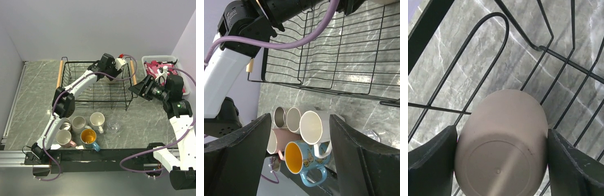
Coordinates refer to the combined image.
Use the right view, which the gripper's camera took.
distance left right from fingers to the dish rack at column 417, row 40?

Left by 5.2 cm.

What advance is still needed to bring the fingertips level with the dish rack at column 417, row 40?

3.1 cm.

